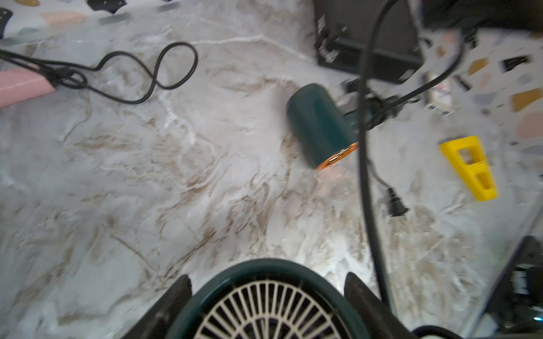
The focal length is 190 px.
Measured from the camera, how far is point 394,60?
0.37 m

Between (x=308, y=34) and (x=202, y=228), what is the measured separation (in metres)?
0.43

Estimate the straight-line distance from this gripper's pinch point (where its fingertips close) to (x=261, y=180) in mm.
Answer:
206

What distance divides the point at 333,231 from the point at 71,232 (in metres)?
0.34

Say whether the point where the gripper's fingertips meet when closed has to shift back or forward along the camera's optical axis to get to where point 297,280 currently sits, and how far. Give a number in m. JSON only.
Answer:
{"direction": "back", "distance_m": 0.022}

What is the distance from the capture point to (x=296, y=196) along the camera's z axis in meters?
0.30

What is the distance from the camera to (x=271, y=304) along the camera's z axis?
7.2cm

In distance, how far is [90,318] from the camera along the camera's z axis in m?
0.21

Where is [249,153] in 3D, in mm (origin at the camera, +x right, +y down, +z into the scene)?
(-30, -34, 304)

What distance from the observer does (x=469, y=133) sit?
44.0 cm

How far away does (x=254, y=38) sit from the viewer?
0.38 metres

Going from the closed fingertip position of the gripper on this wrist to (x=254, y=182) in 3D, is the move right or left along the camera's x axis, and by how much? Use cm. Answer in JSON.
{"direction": "left", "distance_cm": 2.1}

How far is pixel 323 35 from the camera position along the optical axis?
371 mm

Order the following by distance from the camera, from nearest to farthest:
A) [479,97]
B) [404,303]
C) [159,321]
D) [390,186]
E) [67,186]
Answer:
[159,321]
[67,186]
[404,303]
[390,186]
[479,97]

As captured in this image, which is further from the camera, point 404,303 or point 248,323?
point 404,303

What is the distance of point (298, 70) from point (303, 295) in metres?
0.39

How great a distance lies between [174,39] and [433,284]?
0.59 meters

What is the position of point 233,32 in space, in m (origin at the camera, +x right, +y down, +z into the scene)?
(-0.067, -0.263, 0.370)

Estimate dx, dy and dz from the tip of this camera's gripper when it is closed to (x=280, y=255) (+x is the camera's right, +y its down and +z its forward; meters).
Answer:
(0.017, 0.055, 0.176)

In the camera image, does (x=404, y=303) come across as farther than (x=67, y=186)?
Yes

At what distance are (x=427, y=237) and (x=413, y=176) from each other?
0.345ft

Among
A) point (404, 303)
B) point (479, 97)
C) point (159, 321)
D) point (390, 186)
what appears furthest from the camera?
point (479, 97)

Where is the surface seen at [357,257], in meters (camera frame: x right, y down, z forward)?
(0.139, 0.118, 0.296)

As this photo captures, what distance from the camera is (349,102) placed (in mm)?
384

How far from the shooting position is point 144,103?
0.29 metres

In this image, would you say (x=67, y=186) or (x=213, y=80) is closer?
(x=67, y=186)

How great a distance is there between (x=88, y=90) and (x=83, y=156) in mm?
98
